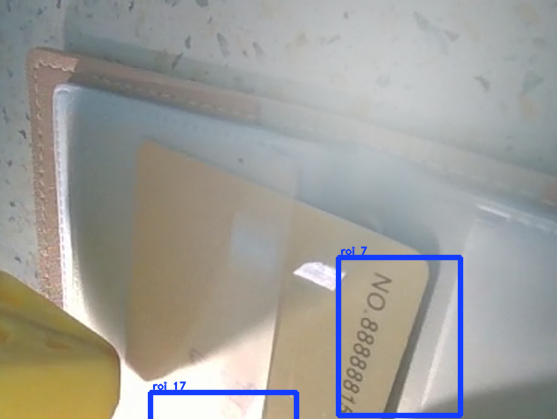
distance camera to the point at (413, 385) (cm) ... 8.9
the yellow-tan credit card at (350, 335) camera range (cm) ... 9.4
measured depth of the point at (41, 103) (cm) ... 13.0
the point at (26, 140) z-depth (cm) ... 13.8
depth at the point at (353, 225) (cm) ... 8.9
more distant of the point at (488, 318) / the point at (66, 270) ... point at (66, 270)
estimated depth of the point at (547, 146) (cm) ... 7.6
